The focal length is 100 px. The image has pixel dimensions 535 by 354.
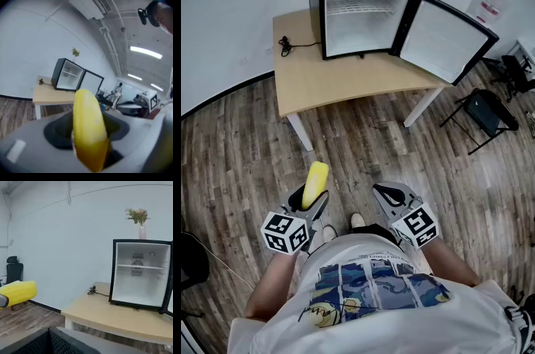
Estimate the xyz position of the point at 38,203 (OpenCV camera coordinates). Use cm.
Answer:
(-87.2, -134.6, 175.5)

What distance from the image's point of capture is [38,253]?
1868mm

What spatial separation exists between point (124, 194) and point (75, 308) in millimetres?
1567

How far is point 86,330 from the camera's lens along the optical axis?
1.478 m

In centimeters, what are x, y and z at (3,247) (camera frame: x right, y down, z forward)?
(-204.2, -56.4, 199.5)

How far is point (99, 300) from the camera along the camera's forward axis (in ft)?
2.834

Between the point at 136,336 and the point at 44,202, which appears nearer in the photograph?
the point at 136,336

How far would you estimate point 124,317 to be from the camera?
2.054 ft

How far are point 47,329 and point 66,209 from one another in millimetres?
1843

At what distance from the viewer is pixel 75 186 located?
150.4cm

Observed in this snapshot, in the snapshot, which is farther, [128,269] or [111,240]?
[111,240]

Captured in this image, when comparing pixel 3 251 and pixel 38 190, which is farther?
pixel 3 251

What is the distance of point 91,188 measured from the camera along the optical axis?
143.5cm

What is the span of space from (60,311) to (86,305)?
1.300 metres

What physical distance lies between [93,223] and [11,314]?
2.171 m

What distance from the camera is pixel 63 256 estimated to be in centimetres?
169.2

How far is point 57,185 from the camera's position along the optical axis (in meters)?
1.597

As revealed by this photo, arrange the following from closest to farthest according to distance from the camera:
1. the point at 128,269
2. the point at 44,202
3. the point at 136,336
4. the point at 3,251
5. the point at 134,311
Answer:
the point at 136,336 → the point at 134,311 → the point at 128,269 → the point at 44,202 → the point at 3,251

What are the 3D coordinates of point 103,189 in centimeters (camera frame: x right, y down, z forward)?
(31.9, -113.6, 138.8)

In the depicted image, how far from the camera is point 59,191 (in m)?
1.599

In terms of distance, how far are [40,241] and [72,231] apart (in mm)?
689

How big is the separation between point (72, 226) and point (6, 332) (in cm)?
196.9

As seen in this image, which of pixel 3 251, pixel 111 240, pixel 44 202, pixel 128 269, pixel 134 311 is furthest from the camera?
pixel 3 251
